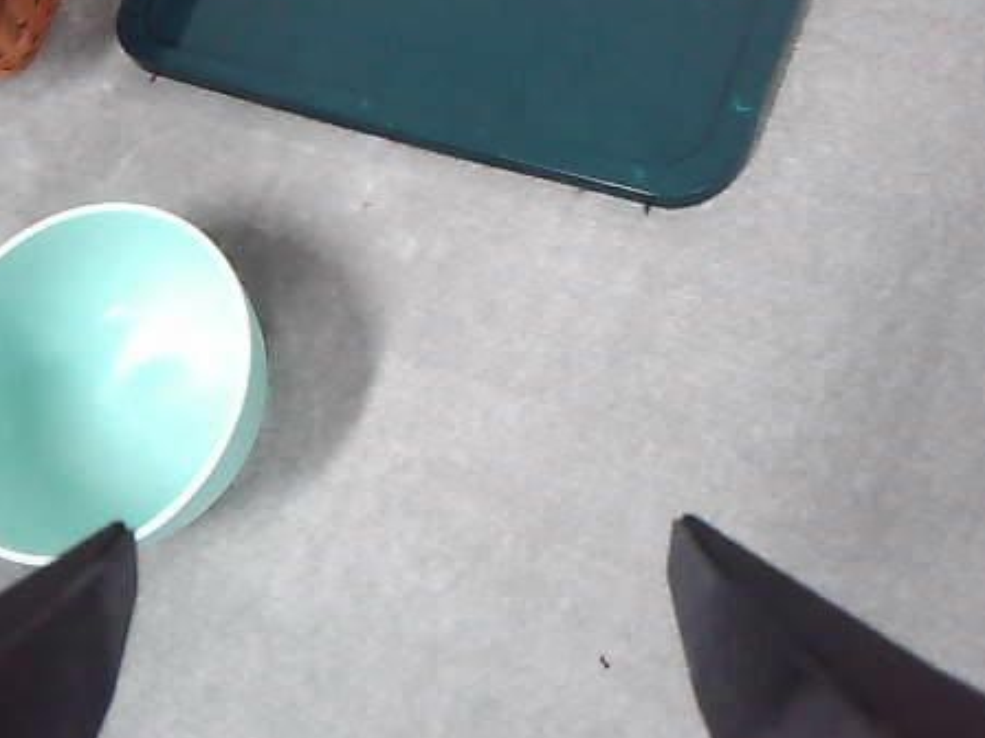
Prompt: How much further along its pointing direction must the tool tip go to reach the level of the teal bowl at pixel (89, 378)? Reply in plain English.
Response: Approximately 23.9 cm.

Prompt: If I wanted my jaws lined up with the teal bowl at pixel (89, 378), how far would I slide sideways? Reply in plain English.
Response: 11.9 cm left or so.

